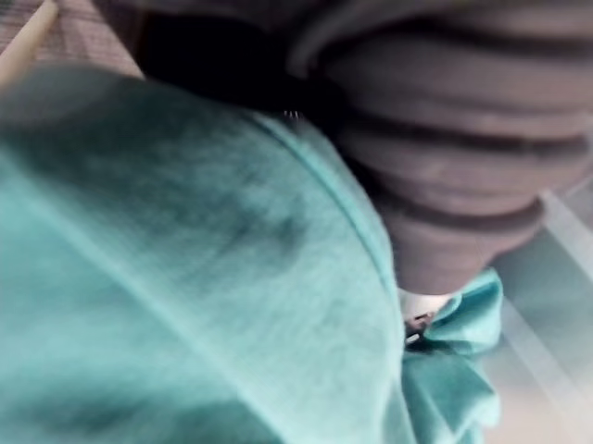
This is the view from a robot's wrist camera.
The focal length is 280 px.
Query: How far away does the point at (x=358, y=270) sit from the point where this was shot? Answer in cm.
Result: 5.8 centimetres
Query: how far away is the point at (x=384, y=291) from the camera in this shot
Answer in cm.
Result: 6.3 centimetres
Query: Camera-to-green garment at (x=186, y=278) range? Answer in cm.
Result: 4.3 centimetres
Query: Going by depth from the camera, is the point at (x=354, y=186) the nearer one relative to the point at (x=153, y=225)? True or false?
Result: False
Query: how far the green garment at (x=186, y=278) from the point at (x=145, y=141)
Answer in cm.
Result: 2.0 centimetres
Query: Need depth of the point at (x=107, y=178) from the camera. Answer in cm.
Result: 3.8 centimetres
